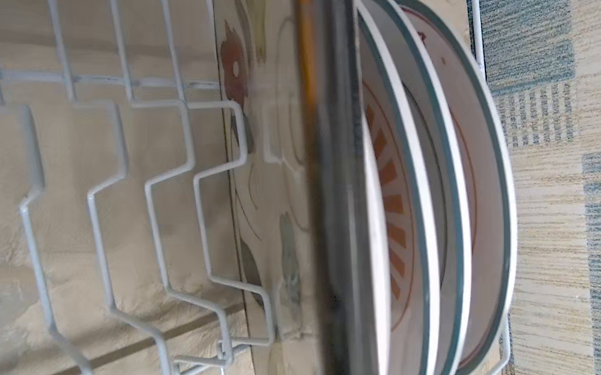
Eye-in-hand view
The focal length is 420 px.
Does point (432, 357) or point (94, 244) sit farther from the camera?
Answer:
Point (94, 244) is deeper.
What's the distance from my viewpoint to point (548, 122)? Round it.
Answer:
Maybe 19 inches.
Point (432, 357) to point (94, 244), how far? Round it.
Answer:
7 inches
If you stretched a string from point (544, 259) straight to point (548, 122), how long would it be? Round it.
Answer:
7 inches
Point (86, 339) is less than 6 inches from camera, true? Return a boolean.
Answer:
False
Does point (62, 325) appear closer to the camera than point (544, 259) in this picture? Return a boolean.
Answer:
True
